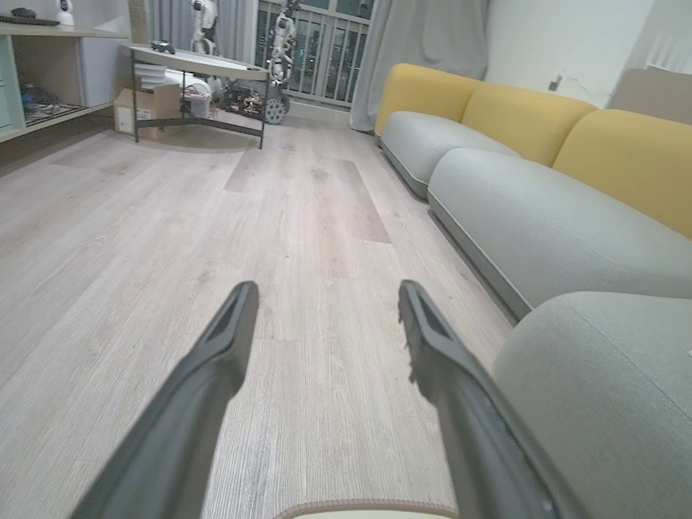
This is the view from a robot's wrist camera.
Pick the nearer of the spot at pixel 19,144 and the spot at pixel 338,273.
the spot at pixel 338,273
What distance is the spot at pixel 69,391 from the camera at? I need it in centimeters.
63 cm
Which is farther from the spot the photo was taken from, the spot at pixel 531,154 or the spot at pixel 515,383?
the spot at pixel 531,154
